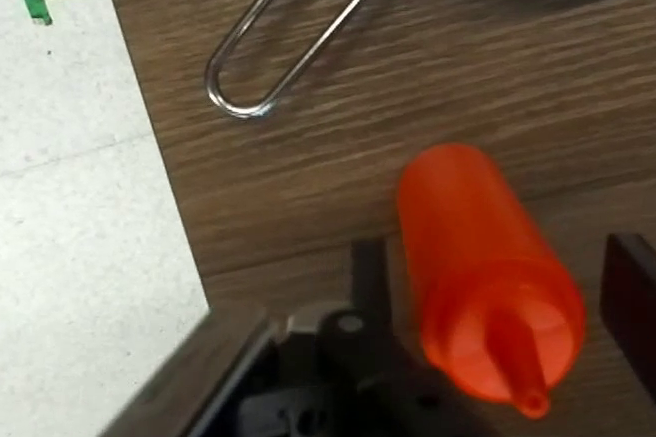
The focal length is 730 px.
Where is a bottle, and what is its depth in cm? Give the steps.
Pixel: (470, 223)
Endpoints: (418, 328), (546, 240)
Size in the image = sqrt((546 - 418)^2 + (328 - 240)^2) = 155 px
Real size: about 3.5 cm
Depth = focal length * real size / size in the image = 730 * 3.5 / 155 = 16.5 cm
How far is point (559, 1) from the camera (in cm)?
21.9
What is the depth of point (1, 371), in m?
1.019
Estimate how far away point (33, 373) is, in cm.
102.1
